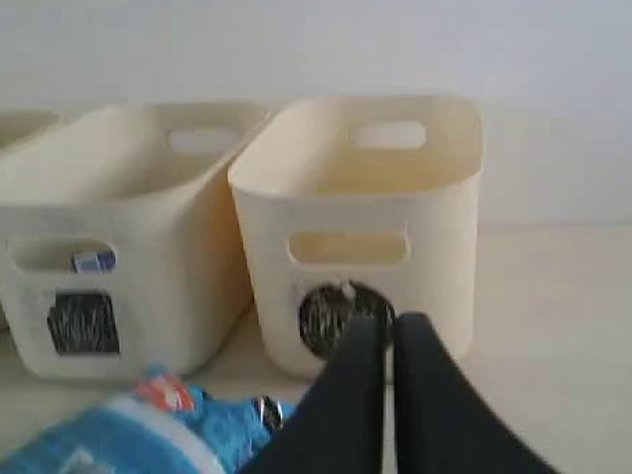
How far into the scene is the circle bin @ x=377, y=245, counting from the camera? Approx. 0.500 meters.
Quick one: lateral offset from the jaws to the circle bin @ x=377, y=245? Left by 0.007 meters.
